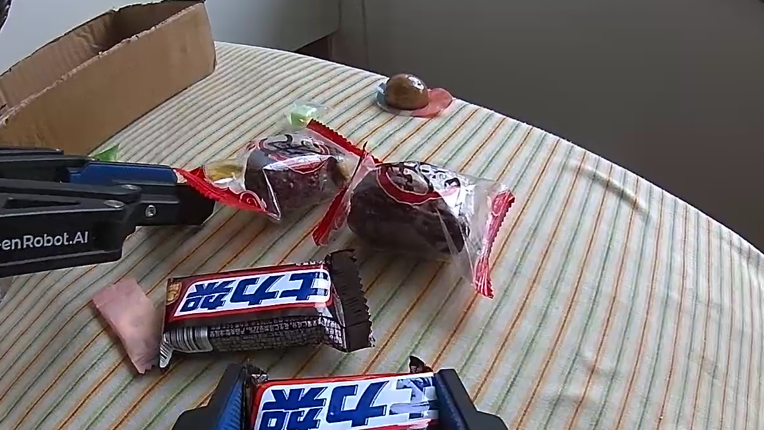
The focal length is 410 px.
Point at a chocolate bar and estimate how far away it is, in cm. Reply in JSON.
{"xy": [292, 304], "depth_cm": 13.3}
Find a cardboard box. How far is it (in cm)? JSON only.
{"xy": [97, 77], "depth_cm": 20.7}
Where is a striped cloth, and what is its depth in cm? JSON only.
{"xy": [636, 333], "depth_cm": 13.6}
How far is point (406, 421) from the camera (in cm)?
10.2
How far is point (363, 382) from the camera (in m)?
0.11
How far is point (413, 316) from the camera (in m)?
0.15
